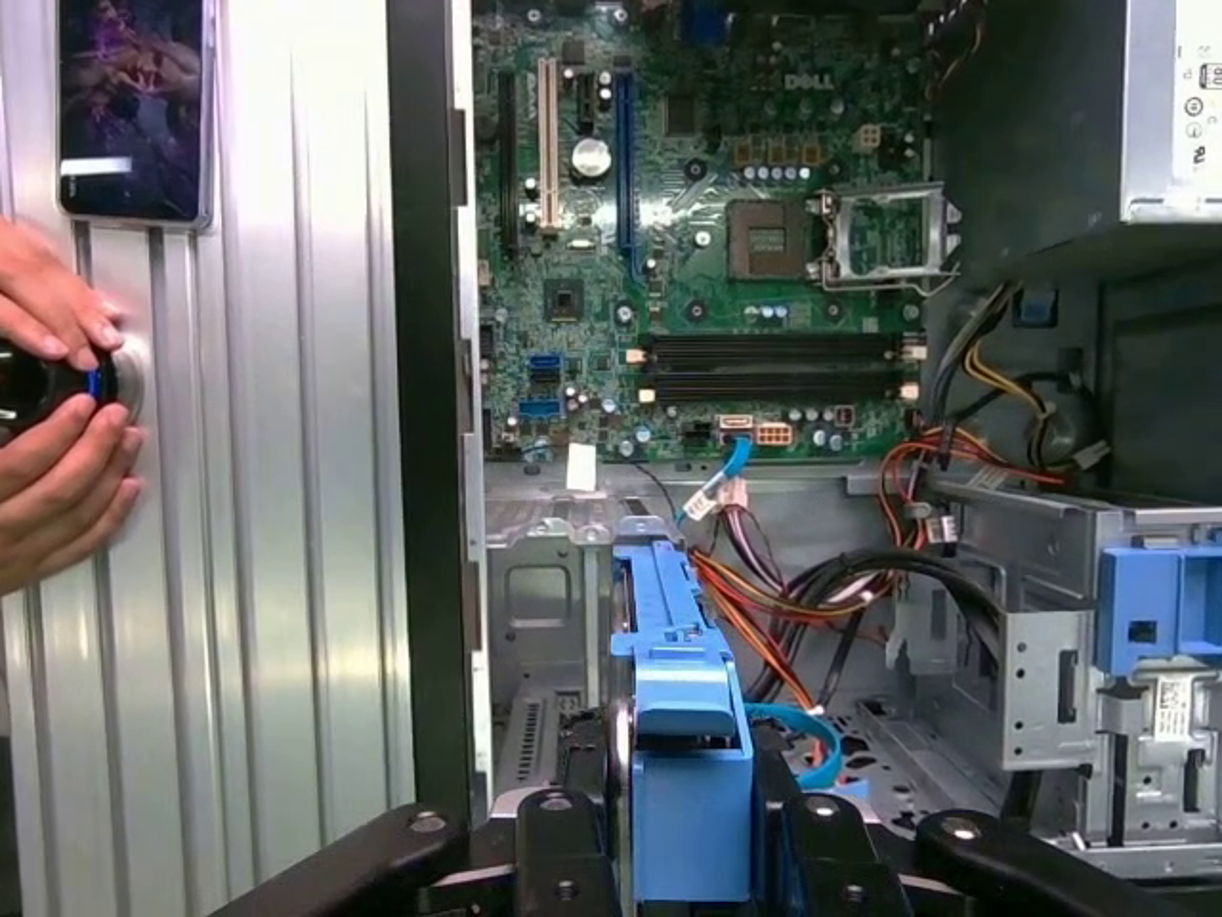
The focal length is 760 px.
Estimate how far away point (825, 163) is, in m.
0.404
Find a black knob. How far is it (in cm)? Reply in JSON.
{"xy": [46, 383], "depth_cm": 37.0}
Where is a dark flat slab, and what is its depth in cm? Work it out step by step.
Location: (132, 104)
Opposite edges: (60, 111), (203, 111)
Size in the image = 203 − 60 = 143 px
Physical size ≈ 7.5 cm
Distance = focal length × physical size ÷ size in the image = 760 × 7.5 ÷ 143 = 39.9 cm
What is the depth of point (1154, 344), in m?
0.386
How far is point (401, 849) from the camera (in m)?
0.096
